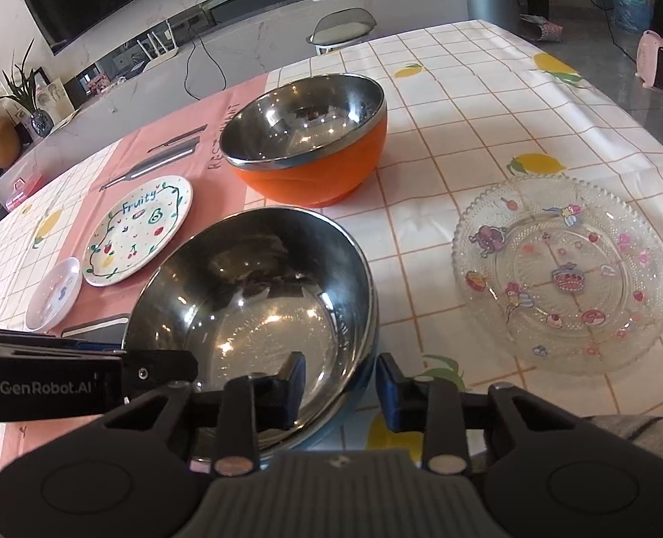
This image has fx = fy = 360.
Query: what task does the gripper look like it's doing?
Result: It looks like it's grasping or releasing a metal bowl by its rim.
Query: i need the depth for the white checked cloth at (493, 109)
A rough figure will do.
Result: It's 12 inches away.
Query: Guess how far the small white saucer at (55, 292) is from the lens. A rough figure will do.
Result: Looks like 13 inches.
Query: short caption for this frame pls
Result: Gripper at a metal bowl's rim
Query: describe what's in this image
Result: A black gripper is at the rim of a shiny metal bowl on a table with a white checked cloth, with an orange bowl, a clear patterned plate, a white "Fruity" plate and a small pale dish around it.
